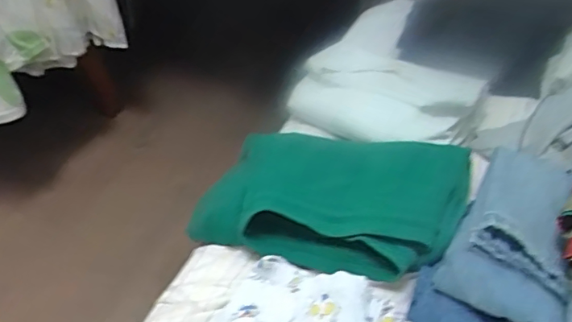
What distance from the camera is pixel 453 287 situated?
0.47 meters

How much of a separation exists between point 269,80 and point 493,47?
565 mm

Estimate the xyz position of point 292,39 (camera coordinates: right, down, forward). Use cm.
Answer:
(1.6, -28.7, 121.9)

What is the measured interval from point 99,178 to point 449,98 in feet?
4.04

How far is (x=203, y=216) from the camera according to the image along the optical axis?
0.58 metres

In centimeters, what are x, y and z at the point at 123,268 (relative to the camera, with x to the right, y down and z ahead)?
(-50.0, 33.2, 160.0)

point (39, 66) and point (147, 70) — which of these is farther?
point (147, 70)

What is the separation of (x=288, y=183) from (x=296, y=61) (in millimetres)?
677

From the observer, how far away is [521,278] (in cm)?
45.2

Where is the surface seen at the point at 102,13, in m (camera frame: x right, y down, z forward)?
(-0.421, -0.340, 1.193)

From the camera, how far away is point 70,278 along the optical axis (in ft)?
5.12

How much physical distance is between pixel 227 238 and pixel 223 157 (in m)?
0.94

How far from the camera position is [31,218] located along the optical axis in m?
1.56

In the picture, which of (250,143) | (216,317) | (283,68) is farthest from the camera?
(283,68)

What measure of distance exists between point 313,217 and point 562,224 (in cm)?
23.4

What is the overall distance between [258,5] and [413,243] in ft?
2.75

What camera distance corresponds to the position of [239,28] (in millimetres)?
1300

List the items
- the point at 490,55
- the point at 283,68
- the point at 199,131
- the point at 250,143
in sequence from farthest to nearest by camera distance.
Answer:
the point at 199,131
the point at 283,68
the point at 490,55
the point at 250,143

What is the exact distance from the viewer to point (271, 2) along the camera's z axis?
117.6 centimetres

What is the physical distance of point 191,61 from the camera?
1.47m

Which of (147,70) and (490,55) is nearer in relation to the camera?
(490,55)

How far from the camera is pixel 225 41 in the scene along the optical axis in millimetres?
1353

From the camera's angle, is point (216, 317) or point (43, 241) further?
point (43, 241)
